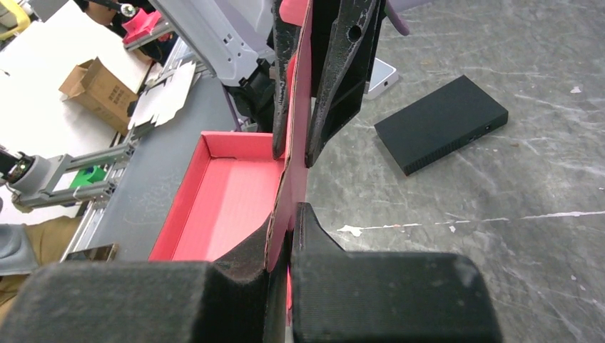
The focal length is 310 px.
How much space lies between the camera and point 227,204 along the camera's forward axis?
214mm

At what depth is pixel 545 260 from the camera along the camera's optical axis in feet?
1.086

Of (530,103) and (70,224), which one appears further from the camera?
(70,224)

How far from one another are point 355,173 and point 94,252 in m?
0.584

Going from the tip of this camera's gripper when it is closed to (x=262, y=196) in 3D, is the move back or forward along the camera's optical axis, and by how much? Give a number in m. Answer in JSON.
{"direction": "forward", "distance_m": 0.070}

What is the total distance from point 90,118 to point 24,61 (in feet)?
1.799

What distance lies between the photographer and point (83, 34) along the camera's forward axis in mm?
2644

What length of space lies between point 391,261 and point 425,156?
0.429m

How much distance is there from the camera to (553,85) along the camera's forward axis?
43.5 cm

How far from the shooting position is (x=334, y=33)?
18.4 centimetres

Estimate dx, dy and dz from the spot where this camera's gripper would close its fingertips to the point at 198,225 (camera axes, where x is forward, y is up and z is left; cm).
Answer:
(5.4, -1.8, 6.6)

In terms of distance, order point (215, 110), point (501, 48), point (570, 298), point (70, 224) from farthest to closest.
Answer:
point (70, 224), point (215, 110), point (501, 48), point (570, 298)

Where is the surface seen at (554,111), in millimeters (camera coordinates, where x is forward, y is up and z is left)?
(415, 80, -334)

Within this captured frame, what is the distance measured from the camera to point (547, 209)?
35.6 cm

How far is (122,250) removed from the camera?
2.093 feet

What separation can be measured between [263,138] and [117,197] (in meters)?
0.689

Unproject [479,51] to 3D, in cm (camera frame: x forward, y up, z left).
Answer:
(52.6, 20.2, -29.4)

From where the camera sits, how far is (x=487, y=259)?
1.164 ft

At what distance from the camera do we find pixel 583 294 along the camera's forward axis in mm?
304

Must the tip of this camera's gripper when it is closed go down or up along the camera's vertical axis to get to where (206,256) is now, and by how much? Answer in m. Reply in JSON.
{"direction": "down", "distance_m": 0.034}

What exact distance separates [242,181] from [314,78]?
0.093m

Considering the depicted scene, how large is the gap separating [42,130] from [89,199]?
6.807 ft

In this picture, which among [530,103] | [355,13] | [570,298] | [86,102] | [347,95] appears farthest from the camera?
[86,102]

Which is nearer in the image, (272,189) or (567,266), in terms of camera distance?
(272,189)

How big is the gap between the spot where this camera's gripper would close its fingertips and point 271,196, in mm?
74

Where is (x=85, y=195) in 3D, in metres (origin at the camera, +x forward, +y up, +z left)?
(0.790, -0.065, 0.572)

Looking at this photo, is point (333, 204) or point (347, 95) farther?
point (333, 204)
